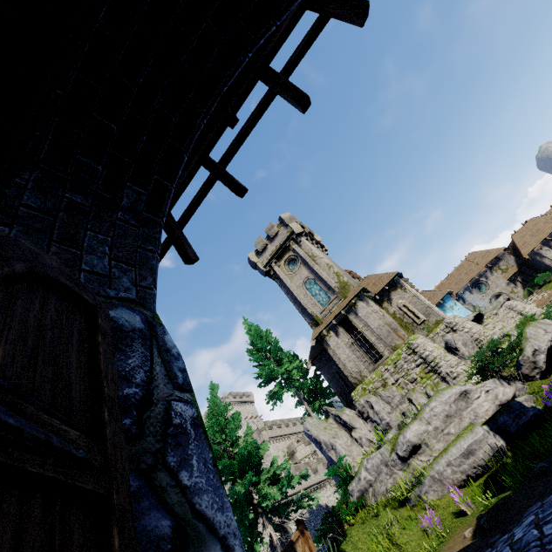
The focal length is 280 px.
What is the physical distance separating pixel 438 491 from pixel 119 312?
11329 mm

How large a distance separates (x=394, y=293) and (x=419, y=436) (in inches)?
700

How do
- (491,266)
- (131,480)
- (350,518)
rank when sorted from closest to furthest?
(131,480) < (350,518) < (491,266)

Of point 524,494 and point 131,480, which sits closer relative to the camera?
point 131,480

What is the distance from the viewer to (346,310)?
1009 inches

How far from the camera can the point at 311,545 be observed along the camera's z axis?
42.4ft

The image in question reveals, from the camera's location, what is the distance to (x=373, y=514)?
30.7 feet

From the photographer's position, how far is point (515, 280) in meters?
35.2

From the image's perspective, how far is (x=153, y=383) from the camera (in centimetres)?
141

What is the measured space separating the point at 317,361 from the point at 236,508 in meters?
17.0

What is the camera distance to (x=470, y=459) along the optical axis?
29.0 feet

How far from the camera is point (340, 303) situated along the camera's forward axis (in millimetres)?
26168

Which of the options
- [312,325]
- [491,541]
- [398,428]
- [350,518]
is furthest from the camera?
[312,325]

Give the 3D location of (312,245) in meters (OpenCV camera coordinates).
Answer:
(4.23, -3.48, 32.00)

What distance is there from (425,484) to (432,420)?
6.93 feet

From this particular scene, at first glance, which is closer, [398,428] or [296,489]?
[398,428]

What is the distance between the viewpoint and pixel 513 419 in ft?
30.3

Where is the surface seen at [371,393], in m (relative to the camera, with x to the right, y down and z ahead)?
(7.36, 9.10, 21.51)

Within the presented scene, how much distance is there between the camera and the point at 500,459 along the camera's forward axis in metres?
8.54

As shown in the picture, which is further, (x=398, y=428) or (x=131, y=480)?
(x=398, y=428)

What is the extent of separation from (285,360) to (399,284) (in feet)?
43.7

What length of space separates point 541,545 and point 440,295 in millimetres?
38383

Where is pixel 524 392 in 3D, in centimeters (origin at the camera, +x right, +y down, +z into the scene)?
(954, 449, 1067)
